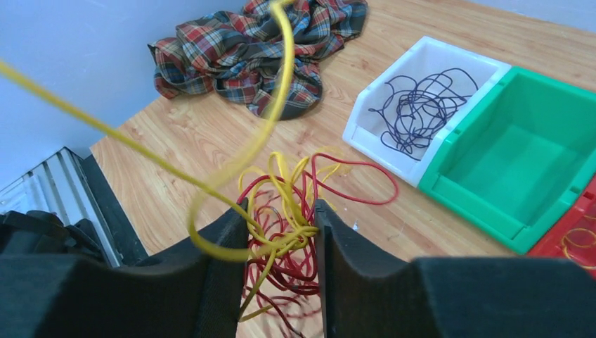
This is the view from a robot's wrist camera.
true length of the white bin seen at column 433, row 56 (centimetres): 18.8
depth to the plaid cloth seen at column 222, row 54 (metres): 0.534
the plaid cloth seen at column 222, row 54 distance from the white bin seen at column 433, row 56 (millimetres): 345
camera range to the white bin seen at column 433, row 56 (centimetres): 41.6
